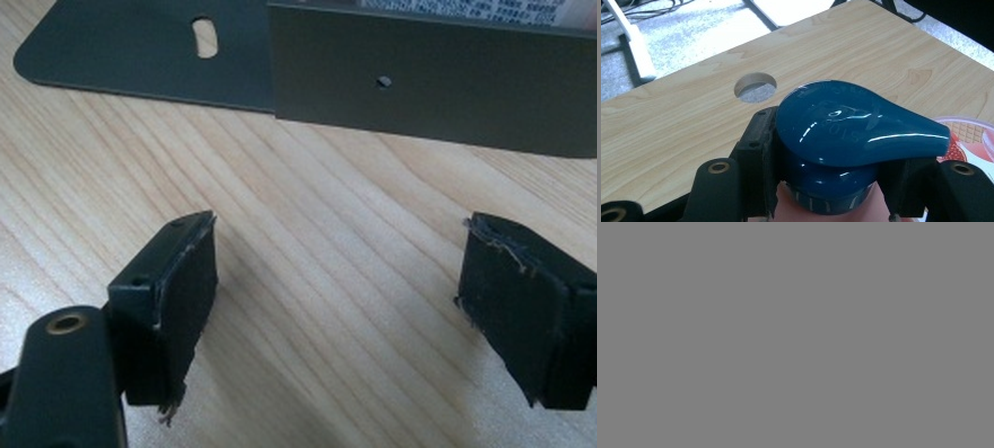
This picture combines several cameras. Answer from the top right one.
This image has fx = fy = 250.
Quick sanity check: the dark blue pump cap near (846, 138) more than 10cm out from the camera?
Answer: no
Relative to the camera, is pixel (993, 22) farther off than pixel (847, 206)?
Answer: yes
Depth to pixel (894, 143), please.
Answer: 7.5cm
Find the depth of pixel (894, 86).
Answer: 28.5cm
Could you estimate how far pixel (725, 188) is from the camera?
Answer: 6.2cm
How far away does pixel (991, 160) sit from the point where this was shot?
Answer: 14.4cm
